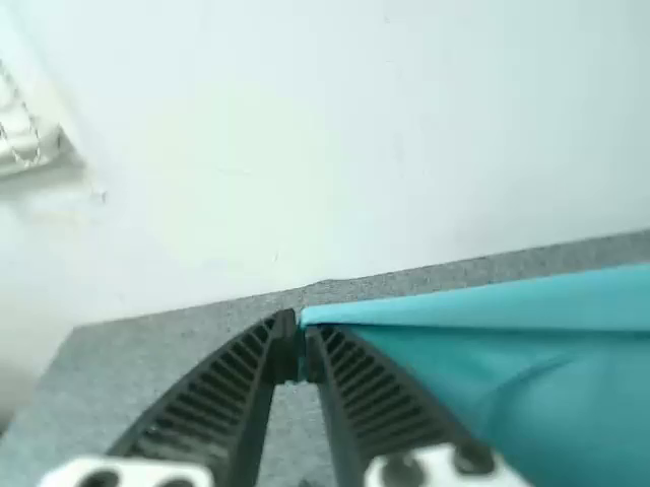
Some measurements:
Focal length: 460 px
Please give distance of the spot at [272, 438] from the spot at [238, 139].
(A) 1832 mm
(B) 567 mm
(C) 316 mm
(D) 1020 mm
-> C
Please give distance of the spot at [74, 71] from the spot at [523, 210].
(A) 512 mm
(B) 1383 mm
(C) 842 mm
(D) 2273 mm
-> A
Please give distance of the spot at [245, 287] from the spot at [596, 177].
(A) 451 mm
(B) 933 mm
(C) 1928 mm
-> A
